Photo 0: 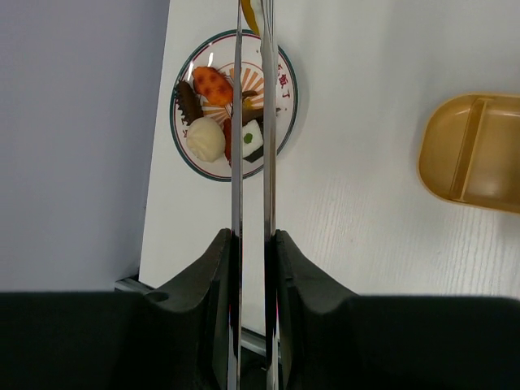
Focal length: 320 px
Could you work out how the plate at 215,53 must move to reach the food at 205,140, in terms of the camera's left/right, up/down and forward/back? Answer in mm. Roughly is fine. left 8 millimetres, then down 127 millimetres, then back 34 millimetres
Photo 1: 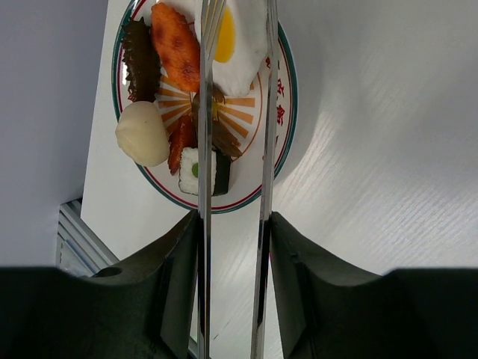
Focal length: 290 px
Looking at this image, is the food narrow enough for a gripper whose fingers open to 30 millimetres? no
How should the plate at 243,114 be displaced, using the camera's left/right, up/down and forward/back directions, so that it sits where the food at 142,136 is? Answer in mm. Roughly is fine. left 85 millimetres, then down 18 millimetres, then forward 5 millimetres
